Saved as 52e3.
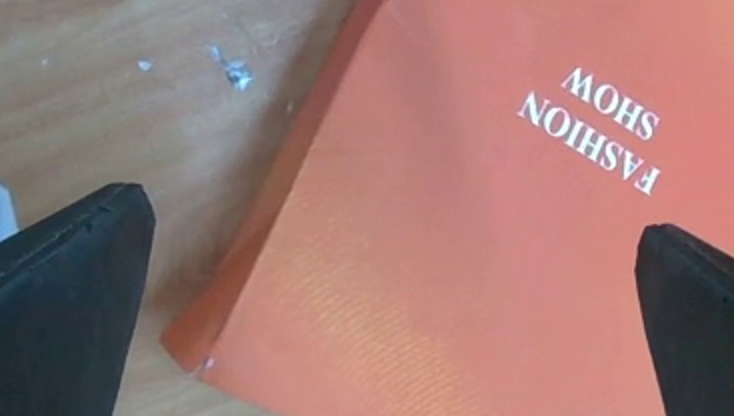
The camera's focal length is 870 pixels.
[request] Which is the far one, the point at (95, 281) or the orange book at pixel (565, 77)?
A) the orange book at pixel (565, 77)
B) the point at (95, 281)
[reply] A
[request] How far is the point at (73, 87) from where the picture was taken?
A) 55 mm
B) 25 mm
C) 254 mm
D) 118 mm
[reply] C
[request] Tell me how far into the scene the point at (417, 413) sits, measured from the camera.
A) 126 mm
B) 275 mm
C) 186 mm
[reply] B
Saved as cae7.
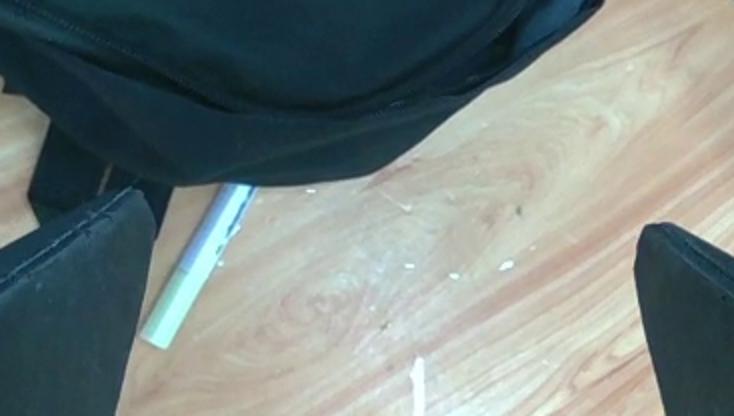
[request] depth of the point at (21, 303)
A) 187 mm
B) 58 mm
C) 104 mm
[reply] C
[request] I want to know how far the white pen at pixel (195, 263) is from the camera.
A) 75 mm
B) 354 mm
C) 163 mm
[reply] B
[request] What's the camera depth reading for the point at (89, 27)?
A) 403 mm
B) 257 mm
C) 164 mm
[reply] B
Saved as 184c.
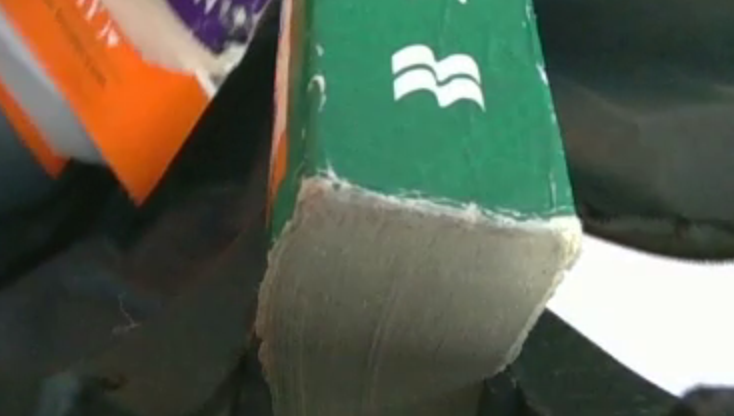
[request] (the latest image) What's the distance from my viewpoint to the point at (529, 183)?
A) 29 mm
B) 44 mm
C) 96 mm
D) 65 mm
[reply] D
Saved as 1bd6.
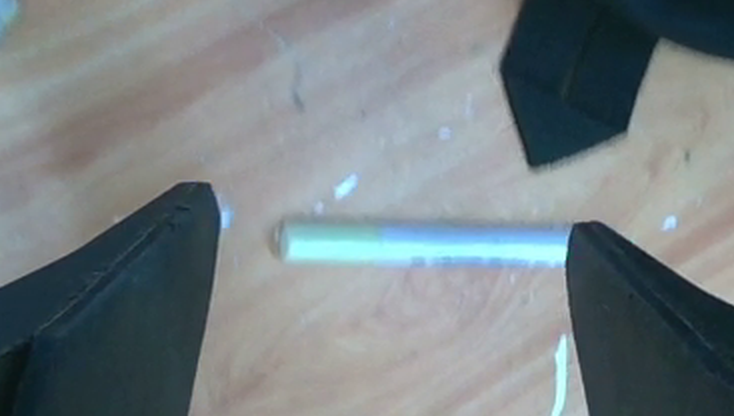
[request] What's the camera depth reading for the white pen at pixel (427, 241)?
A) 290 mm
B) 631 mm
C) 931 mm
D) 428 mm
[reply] A
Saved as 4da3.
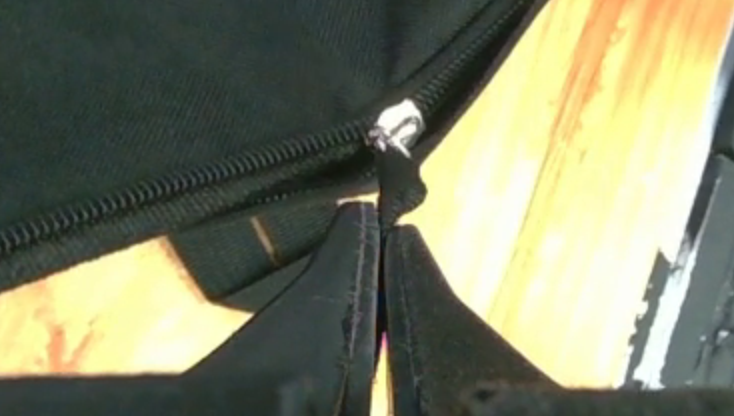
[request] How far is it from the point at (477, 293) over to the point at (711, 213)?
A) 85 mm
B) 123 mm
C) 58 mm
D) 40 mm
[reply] B
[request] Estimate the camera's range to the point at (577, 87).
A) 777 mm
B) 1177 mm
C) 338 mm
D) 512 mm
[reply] C
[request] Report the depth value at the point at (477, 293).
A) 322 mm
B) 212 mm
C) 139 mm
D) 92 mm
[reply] A
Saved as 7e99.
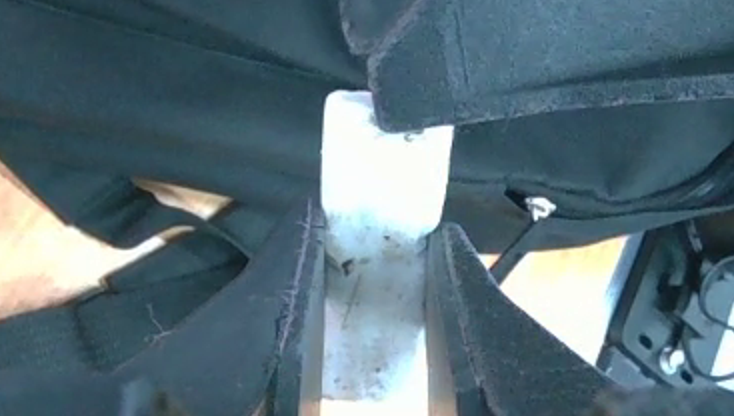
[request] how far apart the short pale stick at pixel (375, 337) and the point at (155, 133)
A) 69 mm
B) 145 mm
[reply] B
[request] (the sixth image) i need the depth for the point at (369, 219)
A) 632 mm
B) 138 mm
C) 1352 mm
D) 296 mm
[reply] B
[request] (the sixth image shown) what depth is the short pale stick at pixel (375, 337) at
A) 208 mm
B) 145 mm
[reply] B
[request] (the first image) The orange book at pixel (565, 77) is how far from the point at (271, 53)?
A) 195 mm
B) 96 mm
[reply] B
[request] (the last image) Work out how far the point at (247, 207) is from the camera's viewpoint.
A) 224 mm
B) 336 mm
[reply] B
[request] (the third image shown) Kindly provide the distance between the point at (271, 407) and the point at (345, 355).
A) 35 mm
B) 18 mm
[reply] B
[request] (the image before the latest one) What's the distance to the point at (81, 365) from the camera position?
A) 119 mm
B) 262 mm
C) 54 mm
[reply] B
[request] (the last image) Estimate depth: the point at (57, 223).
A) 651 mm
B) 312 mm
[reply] B
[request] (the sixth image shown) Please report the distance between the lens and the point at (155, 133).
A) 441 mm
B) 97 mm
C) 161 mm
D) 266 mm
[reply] D
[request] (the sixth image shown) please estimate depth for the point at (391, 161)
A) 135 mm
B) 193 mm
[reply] A
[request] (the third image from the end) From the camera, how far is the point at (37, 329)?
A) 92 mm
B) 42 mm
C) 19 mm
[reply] A
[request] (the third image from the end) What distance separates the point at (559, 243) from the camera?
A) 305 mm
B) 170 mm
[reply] A
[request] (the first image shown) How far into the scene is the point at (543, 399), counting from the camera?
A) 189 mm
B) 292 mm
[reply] B
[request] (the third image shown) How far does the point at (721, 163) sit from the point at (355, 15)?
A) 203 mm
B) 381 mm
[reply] A
